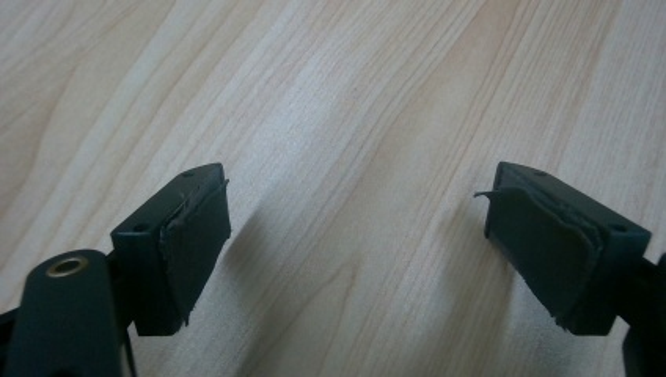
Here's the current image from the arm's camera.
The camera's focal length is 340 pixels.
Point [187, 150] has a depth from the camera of 11.9 cm.
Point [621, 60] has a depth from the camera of 12.3 cm.
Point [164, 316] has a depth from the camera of 6.6 cm.
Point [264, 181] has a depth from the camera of 11.2 cm.
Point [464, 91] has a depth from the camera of 12.1 cm.
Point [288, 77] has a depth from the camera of 12.8 cm.
